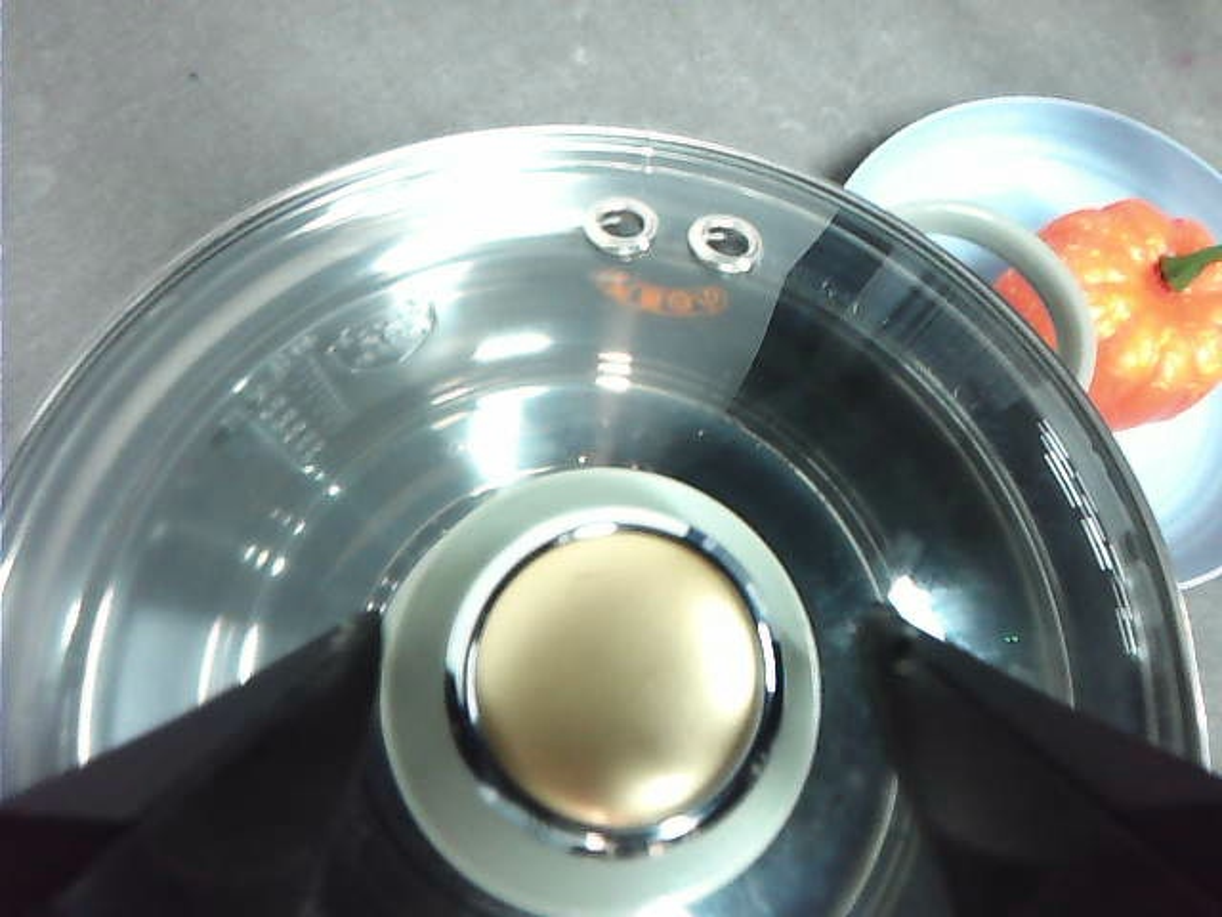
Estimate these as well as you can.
The real-world width of the knob is close to 3.9 cm.
The knob has a depth from the camera of 11.6 cm.
